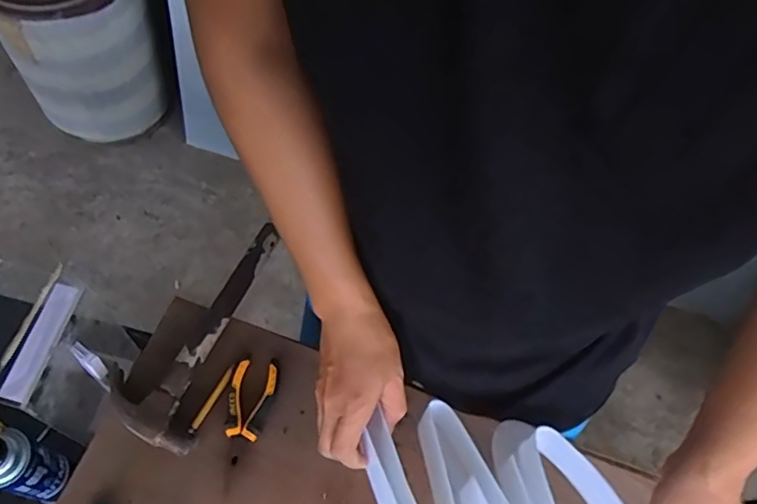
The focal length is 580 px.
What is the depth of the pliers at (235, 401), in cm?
64.4
